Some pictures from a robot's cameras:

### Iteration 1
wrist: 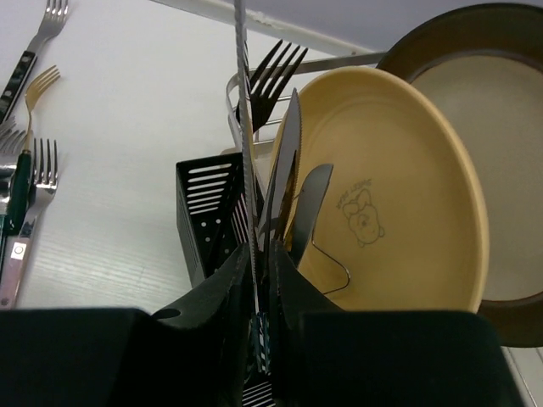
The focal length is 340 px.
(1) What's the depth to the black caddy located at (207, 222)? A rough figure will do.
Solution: about 0.31 m
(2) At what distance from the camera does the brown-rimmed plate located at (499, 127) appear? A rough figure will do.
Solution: about 0.21 m

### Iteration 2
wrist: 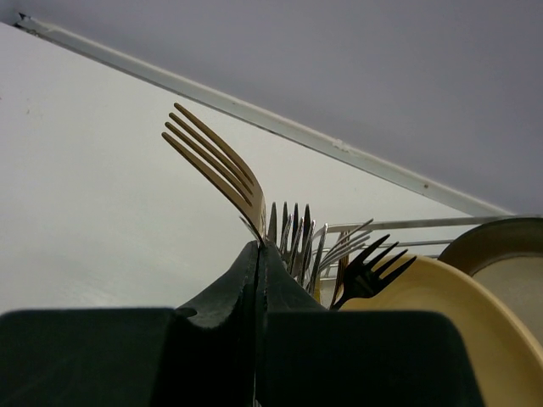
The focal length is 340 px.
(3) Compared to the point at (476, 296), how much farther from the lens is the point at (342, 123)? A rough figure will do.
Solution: about 0.32 m
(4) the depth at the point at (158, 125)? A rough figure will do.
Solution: about 0.48 m
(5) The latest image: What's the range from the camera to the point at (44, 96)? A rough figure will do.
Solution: about 0.49 m
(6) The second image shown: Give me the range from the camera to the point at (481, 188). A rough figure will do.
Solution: about 0.49 m
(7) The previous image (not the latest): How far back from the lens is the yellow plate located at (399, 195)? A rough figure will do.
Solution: about 0.21 m
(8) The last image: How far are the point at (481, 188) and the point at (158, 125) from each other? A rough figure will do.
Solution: about 0.48 m
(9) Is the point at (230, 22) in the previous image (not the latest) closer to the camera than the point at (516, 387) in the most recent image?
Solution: nope
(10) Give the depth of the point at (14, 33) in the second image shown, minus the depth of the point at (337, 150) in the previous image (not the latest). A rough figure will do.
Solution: 0.29 m
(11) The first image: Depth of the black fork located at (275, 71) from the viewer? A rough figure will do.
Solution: about 0.19 m
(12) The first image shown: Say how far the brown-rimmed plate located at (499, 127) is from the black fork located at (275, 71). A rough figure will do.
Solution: about 0.15 m
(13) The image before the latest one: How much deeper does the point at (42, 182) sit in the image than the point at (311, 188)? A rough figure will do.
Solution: about 0.19 m
